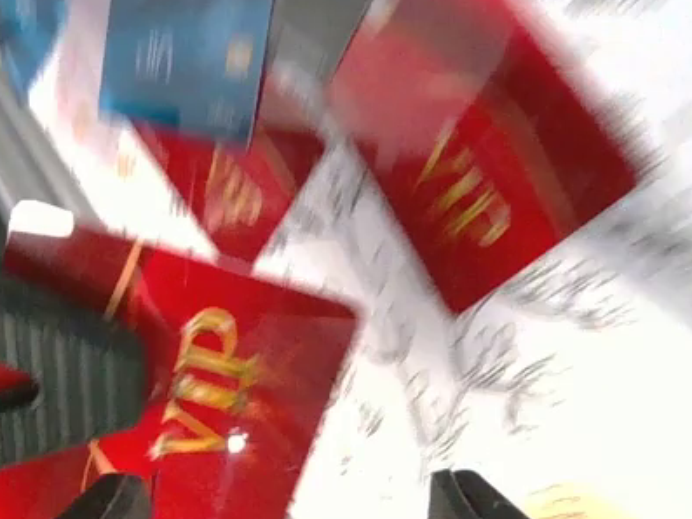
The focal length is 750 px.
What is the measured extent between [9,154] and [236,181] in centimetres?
14.9

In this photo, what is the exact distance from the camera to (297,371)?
115 millimetres

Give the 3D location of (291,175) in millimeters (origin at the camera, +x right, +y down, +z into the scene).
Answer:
(-15, -23, 206)

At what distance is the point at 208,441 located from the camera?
12.0 cm

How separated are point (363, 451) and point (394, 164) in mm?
72

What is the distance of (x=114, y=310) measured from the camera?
111 millimetres

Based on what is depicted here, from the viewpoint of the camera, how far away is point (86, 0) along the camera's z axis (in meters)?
0.274

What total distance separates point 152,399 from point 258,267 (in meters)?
0.100

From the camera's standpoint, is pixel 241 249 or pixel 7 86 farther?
pixel 7 86

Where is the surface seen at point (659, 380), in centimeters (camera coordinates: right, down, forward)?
(5.8, 2.2, 14.5)

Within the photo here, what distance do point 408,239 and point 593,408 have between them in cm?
5.6

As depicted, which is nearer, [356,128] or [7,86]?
[356,128]

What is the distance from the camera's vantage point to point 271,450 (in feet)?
0.395

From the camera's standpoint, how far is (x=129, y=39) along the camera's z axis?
9.99 inches

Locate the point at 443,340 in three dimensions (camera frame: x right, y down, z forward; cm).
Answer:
(2.2, 1.9, 17.5)

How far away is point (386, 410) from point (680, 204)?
82mm

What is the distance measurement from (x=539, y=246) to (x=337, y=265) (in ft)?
0.184

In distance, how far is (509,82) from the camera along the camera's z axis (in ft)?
0.535

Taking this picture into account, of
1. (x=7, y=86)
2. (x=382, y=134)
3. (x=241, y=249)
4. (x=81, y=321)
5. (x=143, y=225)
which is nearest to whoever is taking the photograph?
(x=81, y=321)

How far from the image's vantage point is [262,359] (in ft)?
0.375

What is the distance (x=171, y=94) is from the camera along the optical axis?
0.238 m

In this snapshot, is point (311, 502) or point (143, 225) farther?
point (143, 225)

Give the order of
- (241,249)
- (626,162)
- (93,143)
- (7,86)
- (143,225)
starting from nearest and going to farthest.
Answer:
1. (626,162)
2. (241,249)
3. (143,225)
4. (93,143)
5. (7,86)
